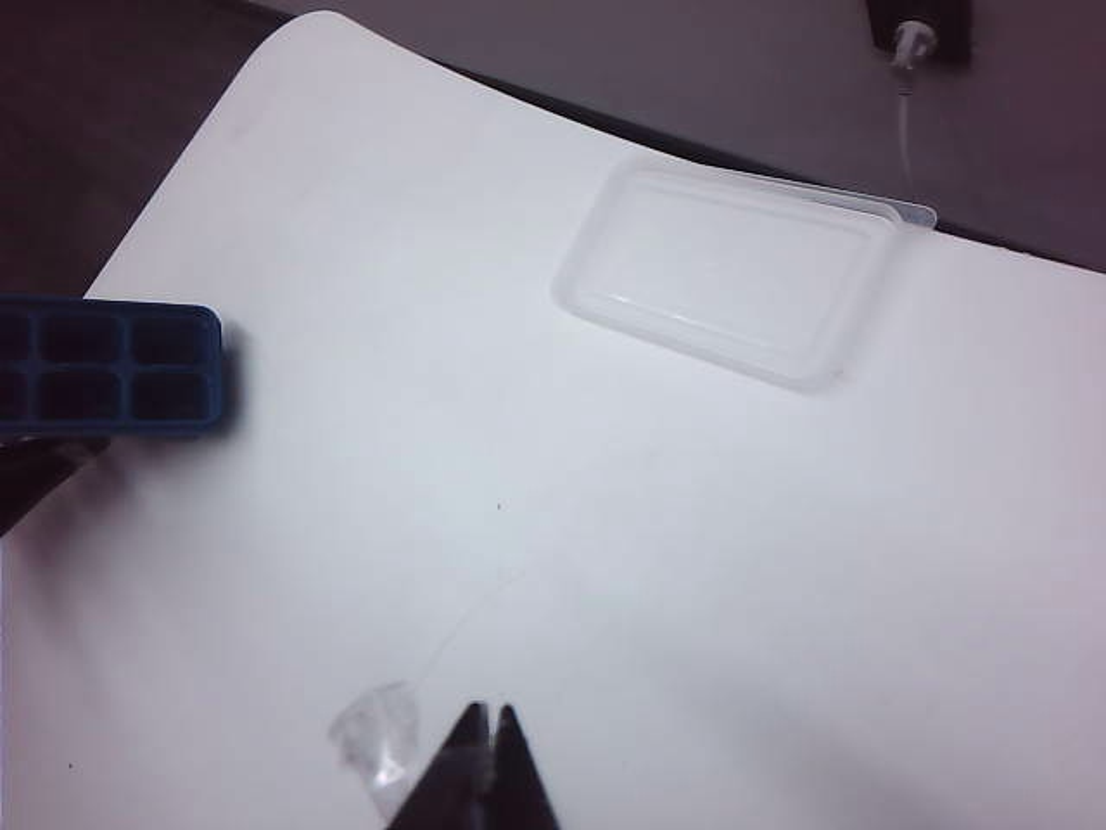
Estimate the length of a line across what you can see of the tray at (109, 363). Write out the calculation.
True span ≈ 5.9 cm
Opposite edges: (115, 301), (115, 436)
Span in pixels = 436 - 301 = 135 px
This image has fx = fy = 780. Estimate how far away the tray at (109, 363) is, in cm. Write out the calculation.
Distance = focal length × true span / span in pixels = 780 × 5.9 / 135 = 34.1 cm
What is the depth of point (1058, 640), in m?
0.205
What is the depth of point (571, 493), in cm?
28.1
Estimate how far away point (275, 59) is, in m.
0.464
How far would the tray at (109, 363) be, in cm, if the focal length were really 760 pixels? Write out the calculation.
Distance = focal length × true span / span in pixels = 760 × 5.9 / 135 = 33.2 cm
